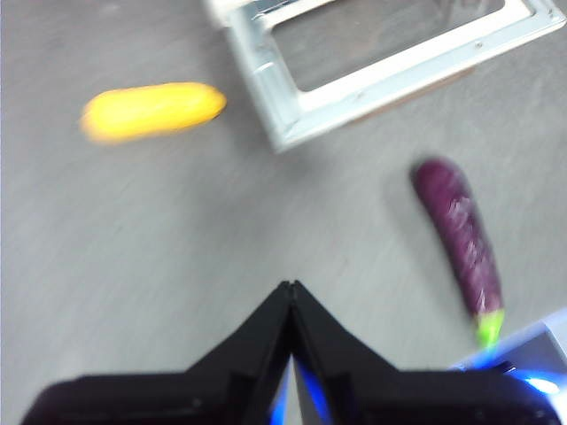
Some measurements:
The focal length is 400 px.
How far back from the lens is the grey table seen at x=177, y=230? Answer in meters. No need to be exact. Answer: 0.42 m
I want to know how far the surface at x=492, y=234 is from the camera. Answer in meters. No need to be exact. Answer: 0.39 m
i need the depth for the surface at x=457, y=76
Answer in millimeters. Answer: 435 mm
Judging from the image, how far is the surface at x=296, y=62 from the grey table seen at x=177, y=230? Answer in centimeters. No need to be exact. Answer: 23 cm
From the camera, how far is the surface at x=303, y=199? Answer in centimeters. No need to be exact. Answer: 42 cm
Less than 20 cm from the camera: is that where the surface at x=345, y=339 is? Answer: Yes
